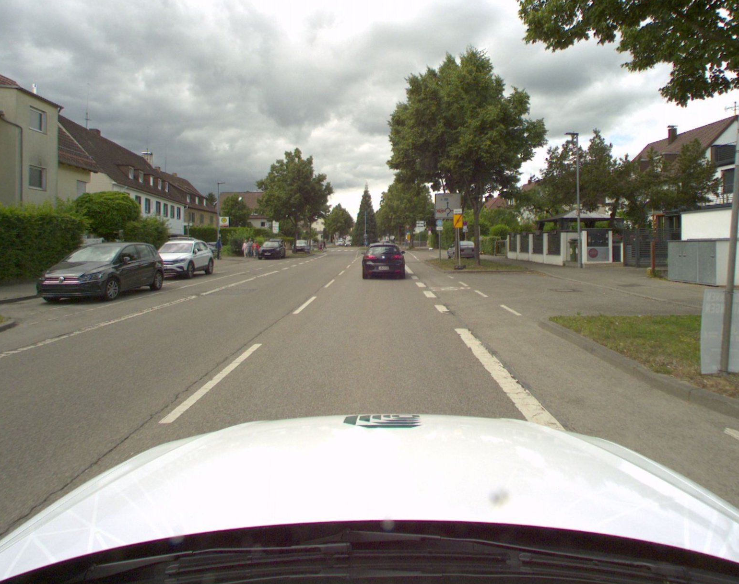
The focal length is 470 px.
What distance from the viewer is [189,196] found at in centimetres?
6924

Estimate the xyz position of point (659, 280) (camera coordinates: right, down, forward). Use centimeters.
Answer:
(926, -41, 1468)

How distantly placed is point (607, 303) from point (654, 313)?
225 centimetres

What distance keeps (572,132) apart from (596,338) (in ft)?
55.2

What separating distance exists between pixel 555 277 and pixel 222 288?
1223cm

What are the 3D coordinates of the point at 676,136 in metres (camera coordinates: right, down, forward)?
(28.74, -14.31, 41.57)

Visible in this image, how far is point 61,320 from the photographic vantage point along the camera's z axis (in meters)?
9.53

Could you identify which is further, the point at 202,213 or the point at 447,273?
the point at 202,213

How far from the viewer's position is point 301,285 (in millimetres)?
16382

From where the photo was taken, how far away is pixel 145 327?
8.51 metres

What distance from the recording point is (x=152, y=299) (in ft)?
41.7

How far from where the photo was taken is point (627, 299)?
11.4 meters

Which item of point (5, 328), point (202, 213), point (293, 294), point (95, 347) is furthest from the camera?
point (202, 213)

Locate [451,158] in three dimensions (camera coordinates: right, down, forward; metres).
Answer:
(3.95, -6.28, 21.52)

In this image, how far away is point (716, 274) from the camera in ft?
41.4

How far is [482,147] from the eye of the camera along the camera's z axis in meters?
20.0

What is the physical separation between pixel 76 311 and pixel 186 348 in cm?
545

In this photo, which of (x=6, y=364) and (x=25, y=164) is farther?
(x=25, y=164)

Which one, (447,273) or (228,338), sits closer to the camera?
(228,338)

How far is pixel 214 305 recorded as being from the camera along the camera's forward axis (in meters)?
11.3

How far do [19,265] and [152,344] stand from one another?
1334 centimetres

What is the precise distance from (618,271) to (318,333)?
1489 cm

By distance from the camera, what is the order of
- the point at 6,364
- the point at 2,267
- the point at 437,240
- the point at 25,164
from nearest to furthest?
the point at 6,364 < the point at 2,267 < the point at 25,164 < the point at 437,240
